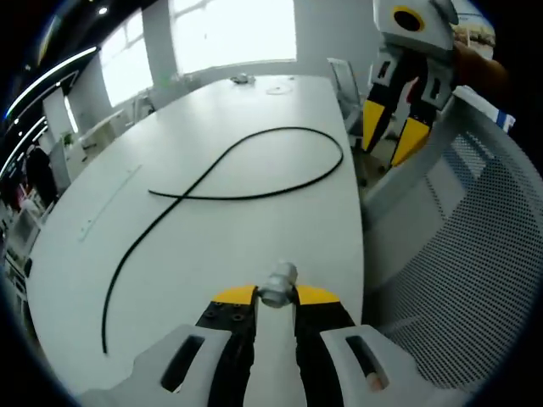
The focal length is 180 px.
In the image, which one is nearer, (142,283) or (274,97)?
(142,283)

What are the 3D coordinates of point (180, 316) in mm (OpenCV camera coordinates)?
(-116, 137, 168)

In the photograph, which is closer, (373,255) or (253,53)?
(373,255)

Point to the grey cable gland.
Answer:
(279, 279)

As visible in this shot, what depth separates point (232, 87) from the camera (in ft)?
3.529

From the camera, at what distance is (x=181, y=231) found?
0.257 metres

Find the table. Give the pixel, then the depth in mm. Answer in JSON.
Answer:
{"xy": [254, 242], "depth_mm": 243}

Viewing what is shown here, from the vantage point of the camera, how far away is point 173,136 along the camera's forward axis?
0.527 meters

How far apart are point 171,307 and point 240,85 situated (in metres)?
1.414

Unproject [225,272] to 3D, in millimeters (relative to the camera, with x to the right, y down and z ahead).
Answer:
(-63, 86, 213)

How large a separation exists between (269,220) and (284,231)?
0.031 m

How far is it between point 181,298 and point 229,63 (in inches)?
102.16

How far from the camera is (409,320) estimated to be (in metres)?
0.135

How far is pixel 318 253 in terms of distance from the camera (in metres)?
0.225

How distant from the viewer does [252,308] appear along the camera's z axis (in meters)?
0.081

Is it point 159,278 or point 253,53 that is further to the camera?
point 253,53

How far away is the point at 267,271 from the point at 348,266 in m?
0.104

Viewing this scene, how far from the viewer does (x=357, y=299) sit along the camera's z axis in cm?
17.8

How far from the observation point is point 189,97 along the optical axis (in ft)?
3.480
